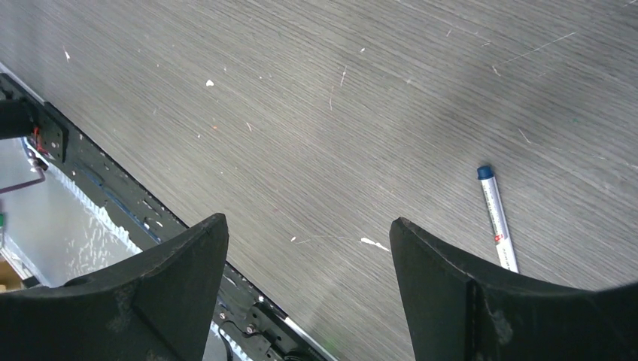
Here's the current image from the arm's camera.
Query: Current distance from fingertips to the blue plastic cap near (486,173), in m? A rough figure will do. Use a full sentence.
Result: The gap from the gripper tips to the blue plastic cap near (486,173) is around 0.15 meters.
